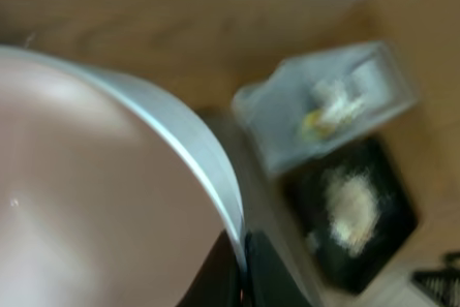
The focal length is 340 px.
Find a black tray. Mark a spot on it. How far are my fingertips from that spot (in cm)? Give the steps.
Where the fingertips would meet: at (235, 246), depth ≈ 9.5 cm
Black tray: at (351, 272), depth ≈ 52.3 cm
Forward = object depth - fingertip depth = 52.3 - 9.5 = 42.8 cm
Right of the fingertips ≈ 17.9 cm
Down from the fingertips ≈ 19.3 cm
Total distance = √(forward² + right² + down²) = √(42.8² + 17.9² + 19.3²) = 50.2 cm
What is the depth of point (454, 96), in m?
0.814
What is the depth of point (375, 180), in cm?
63.2
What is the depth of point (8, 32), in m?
0.365
